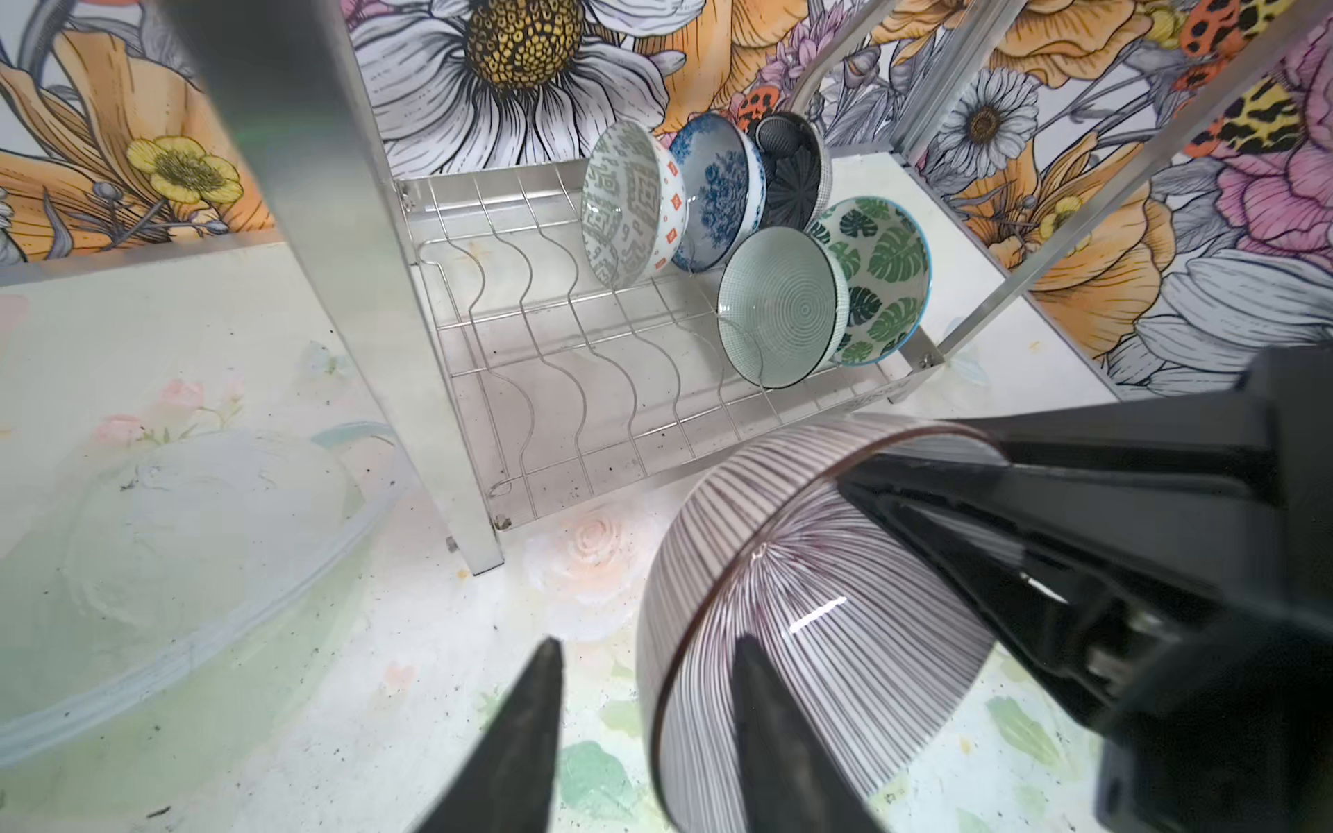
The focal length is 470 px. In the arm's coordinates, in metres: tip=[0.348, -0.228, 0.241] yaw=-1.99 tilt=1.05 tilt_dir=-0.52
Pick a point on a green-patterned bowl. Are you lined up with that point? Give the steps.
Green-patterned bowl: pixel (868, 232)
Going straight down, the gripper lands at: (645, 671)
Error right in the image ≈ 0.210 m
Error up in the image ≈ 0.314 m
Image right, in the arm's axes = (cos(yaw), sin(yaw)) = (cos(-1.99), sin(-1.99)) = (-0.407, -0.913)
Image up, in the arm's axes = (-sin(yaw), cos(yaw)) = (0.913, -0.407)
Move = error right × image right + error up × image up = 0.210 × (-0.407, -0.913) + 0.314 × (0.913, -0.407) = (0.201, -0.320) m
New position = tip + move = (0.348, -0.228) + (0.201, -0.320) = (0.549, -0.548) m
Length of the move = √(0.201² + (-0.320)²) = 0.378 m
Lined up (within 0.02 m)? 0.378 ≥ 0.02, so no
